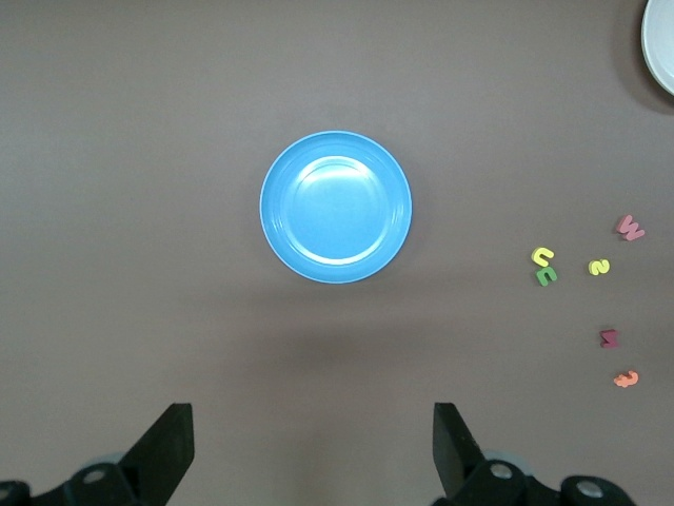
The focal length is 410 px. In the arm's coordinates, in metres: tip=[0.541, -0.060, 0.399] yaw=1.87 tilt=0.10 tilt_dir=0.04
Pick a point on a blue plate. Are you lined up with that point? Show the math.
Blue plate: at (335, 206)
Spot straight below the gripper: (339, 250)
Error right in the picture ≈ -0.005 m
Error up in the picture ≈ 0.059 m
Picture right, in the arm's axes = (cos(yaw), sin(yaw)) = (cos(1.87), sin(1.87)) = (-0.295, 0.956)
Picture up, in the arm's axes = (-sin(yaw), cos(yaw)) = (-0.956, -0.295)
Move = error right * picture right + error up * picture up = -0.005 * (-0.295, 0.956) + 0.059 * (-0.956, -0.295) = (-0.055, -0.022) m
Goal = tip + move = (0.541, -0.060) + (-0.055, -0.022) = (0.486, -0.082) m
Distance to move = sqrt((-0.055)^2 + (-0.022)^2) = 0.059 m
Lined up (within 0.02 m)? 0.059 >= 0.02, so no
